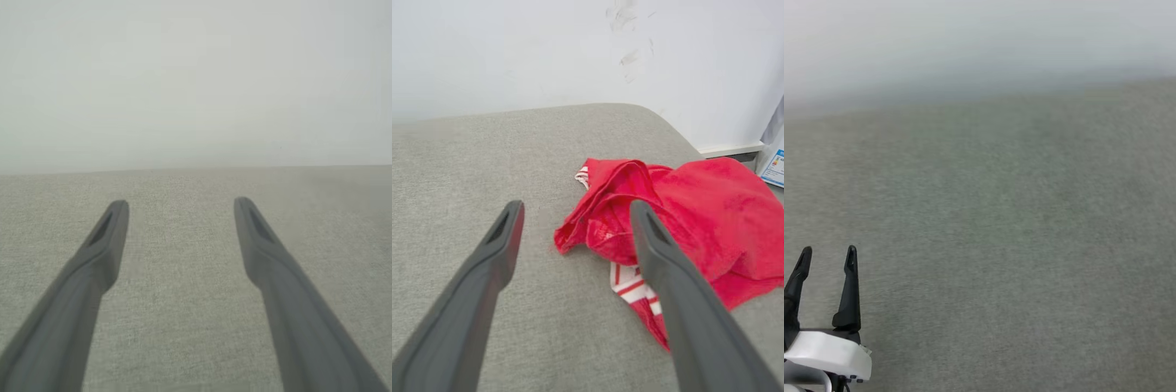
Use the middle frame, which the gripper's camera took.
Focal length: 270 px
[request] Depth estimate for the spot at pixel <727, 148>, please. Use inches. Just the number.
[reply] 33.7
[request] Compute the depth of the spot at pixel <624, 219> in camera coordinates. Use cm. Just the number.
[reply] 21.5
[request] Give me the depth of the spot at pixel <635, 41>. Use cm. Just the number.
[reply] 58.4
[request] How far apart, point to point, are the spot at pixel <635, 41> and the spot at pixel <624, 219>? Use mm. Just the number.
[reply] 521
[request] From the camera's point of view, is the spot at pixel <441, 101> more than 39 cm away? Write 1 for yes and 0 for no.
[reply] 1
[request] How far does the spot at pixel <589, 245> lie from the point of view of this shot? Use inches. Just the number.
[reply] 7.7
